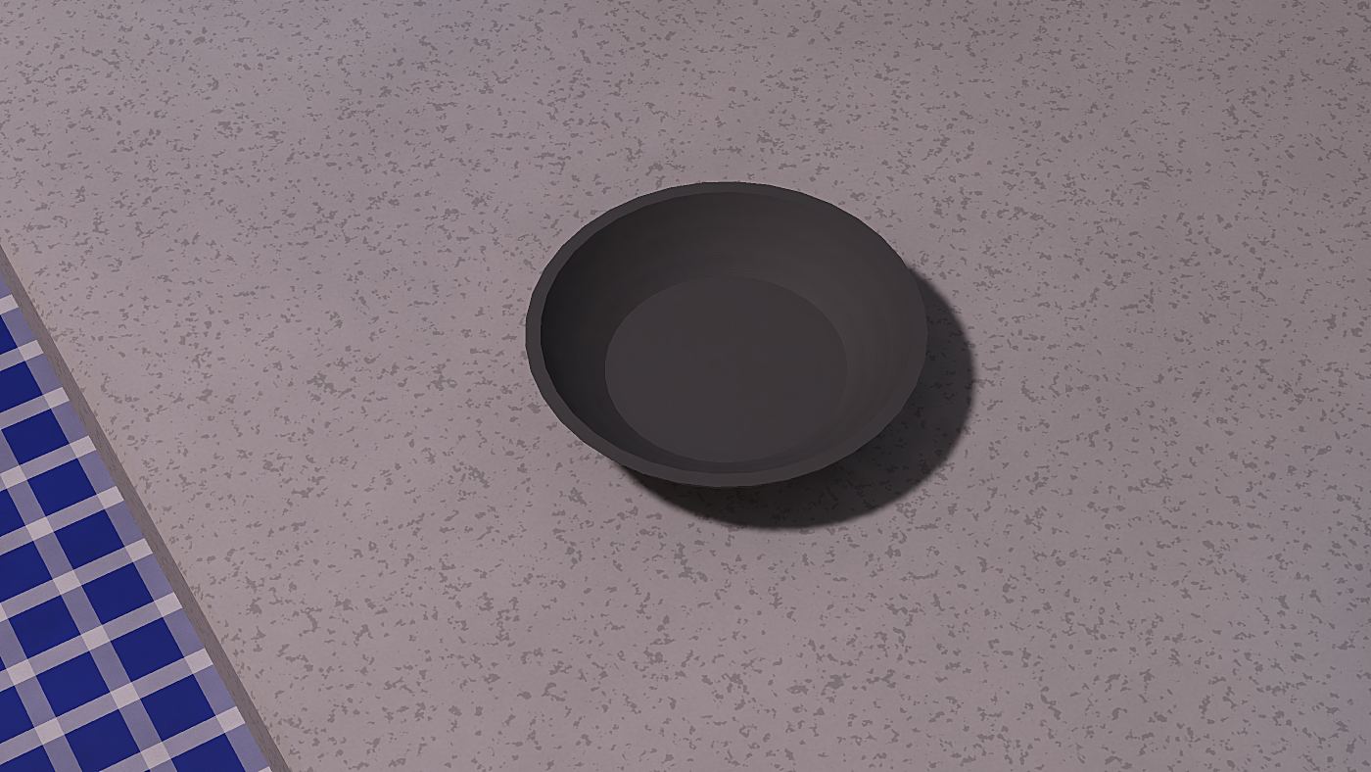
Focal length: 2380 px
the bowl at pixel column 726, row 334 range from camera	48.2 cm
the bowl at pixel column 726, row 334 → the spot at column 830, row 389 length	2.5 cm
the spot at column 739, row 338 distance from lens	48.1 cm
